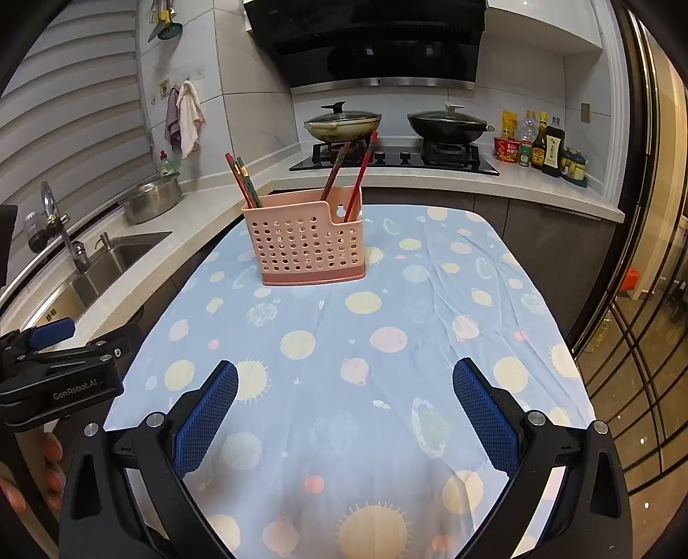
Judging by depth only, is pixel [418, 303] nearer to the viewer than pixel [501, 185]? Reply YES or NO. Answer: YES
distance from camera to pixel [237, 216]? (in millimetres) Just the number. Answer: 695
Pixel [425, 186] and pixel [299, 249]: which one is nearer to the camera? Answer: pixel [299, 249]
